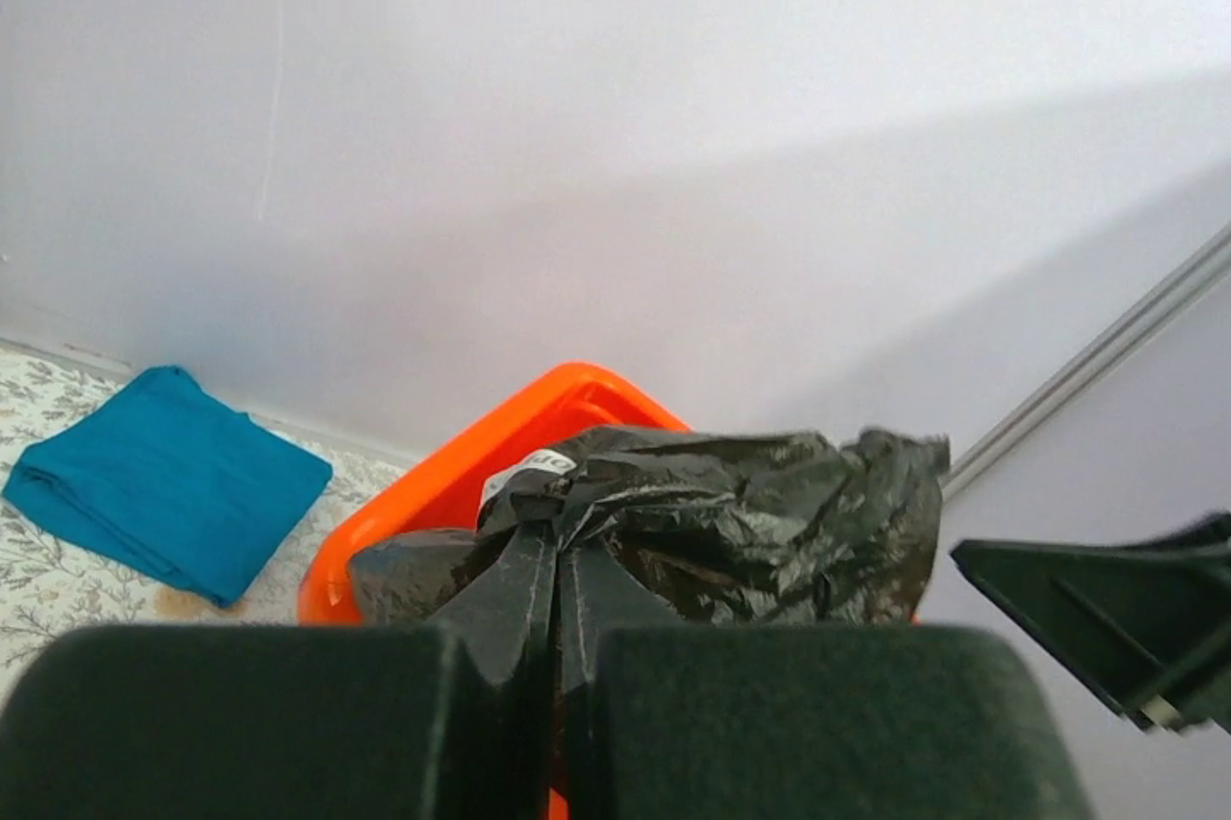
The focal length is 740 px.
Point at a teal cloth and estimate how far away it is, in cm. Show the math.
Pixel: (164, 486)
Endpoints: (75, 425), (272, 552)
Size in pixels = √((272 − 75)² + (552 − 425)²) = 234 px
Physical size ≈ 22.1 cm
Depth = focal length × physical size / size in pixels = 740 × 22.1 / 234 = 69.9 cm
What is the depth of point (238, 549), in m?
0.680
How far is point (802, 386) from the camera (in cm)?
91.4
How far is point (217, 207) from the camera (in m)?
0.680
